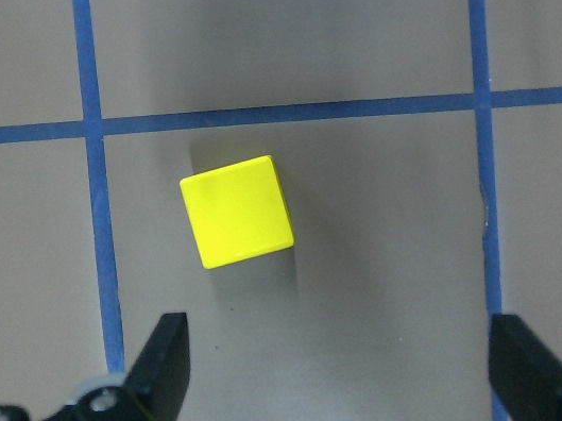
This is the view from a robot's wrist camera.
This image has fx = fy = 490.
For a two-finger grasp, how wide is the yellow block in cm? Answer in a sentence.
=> Edge to edge, the yellow block spans 4.8 cm.
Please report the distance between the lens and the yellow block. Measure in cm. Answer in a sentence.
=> The estimated depth of the yellow block from the camera is 24.8 cm.
